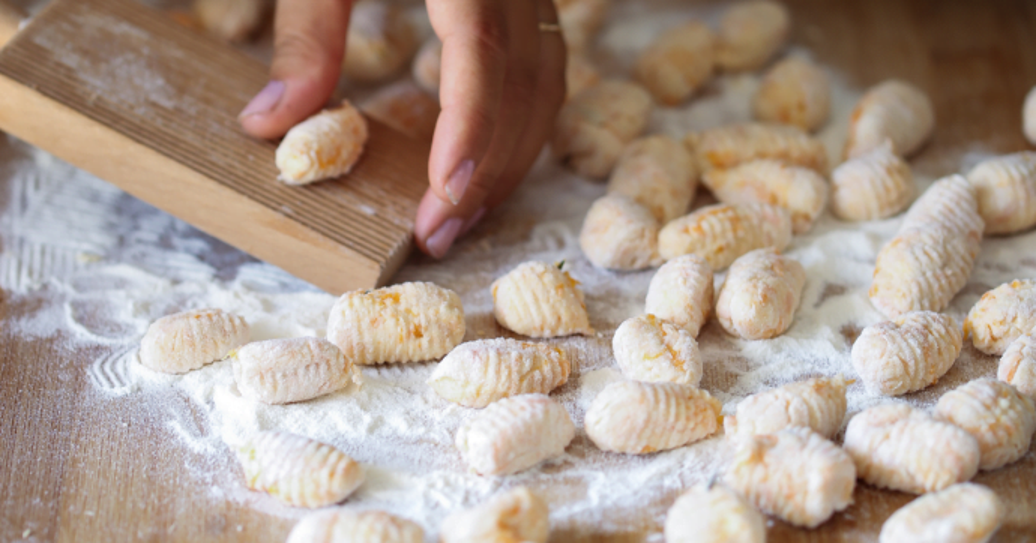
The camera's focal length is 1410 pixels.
**How far from the camera would you say the gnocchi piece at pixel (499, 371) is?**
roughly 30.2 centimeters

**Please estimate the real-world length of the gnocchi piece at pixel (499, 371), taking its longest visible dimension.**
roughly 3.1 centimeters

